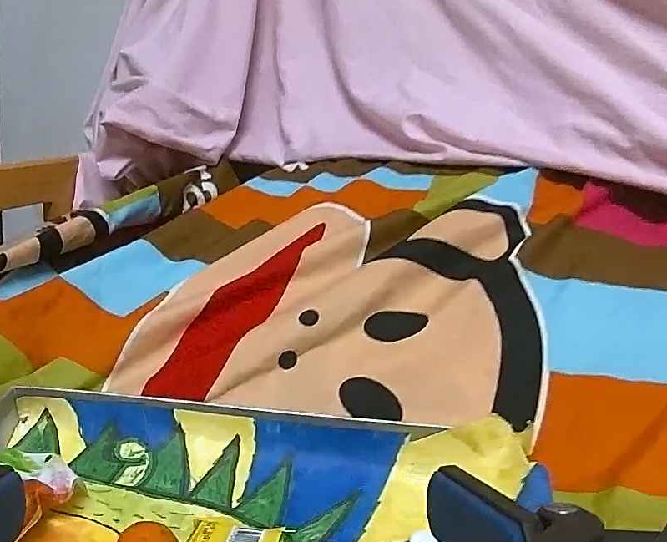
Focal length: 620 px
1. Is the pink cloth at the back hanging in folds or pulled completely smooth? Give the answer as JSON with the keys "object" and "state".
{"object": "pink cloth", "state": "hanging in folds"}
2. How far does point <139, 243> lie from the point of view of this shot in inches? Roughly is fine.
approximately 22 inches
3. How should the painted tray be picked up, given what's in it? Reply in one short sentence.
Grip it firmly by the rim and keep it level so the things inside don't slide out.
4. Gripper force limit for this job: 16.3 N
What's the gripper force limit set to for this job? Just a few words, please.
16.3 N
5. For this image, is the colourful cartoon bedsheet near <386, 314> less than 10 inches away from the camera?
nope
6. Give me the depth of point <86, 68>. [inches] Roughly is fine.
approximately 46 inches
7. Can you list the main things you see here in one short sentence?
I see a colourful cartoon bedsheet, a pink cloth, and a painted tray holding an orange item and some packaging.
